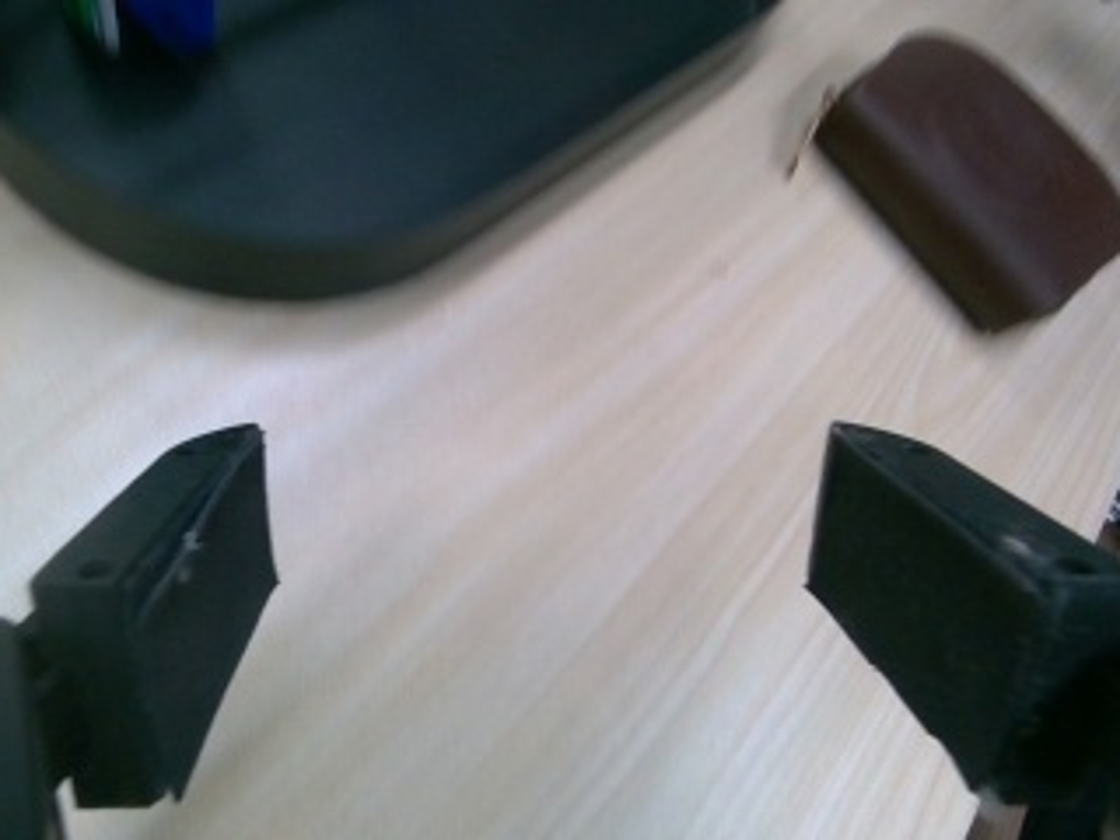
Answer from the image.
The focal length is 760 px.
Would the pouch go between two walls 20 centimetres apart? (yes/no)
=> Yes
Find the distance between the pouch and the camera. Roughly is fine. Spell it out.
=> Twenty-five centimetres
